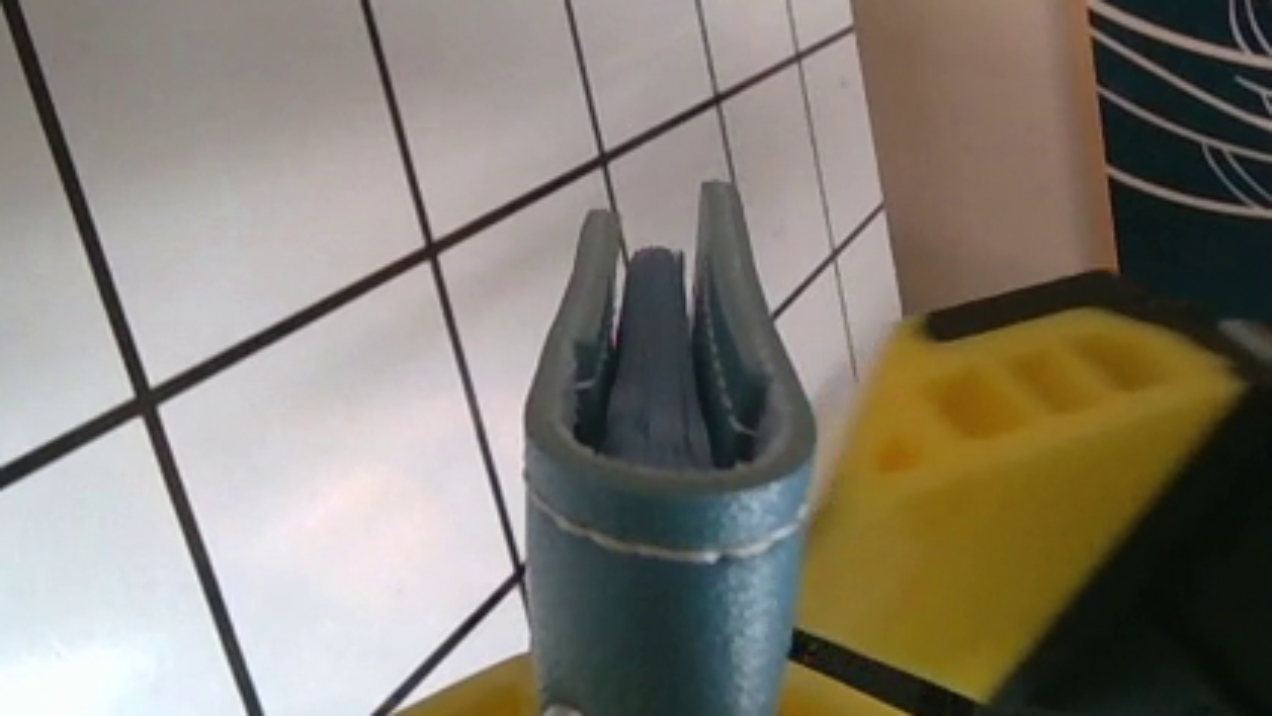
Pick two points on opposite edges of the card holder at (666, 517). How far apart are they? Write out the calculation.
Actual size ≈ 1.3 cm
Opposite edges: (526, 591), (799, 591)
Size in pixels = 799 - 526 = 273 px
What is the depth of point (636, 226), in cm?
42.9
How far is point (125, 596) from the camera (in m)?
0.237
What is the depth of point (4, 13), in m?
0.222
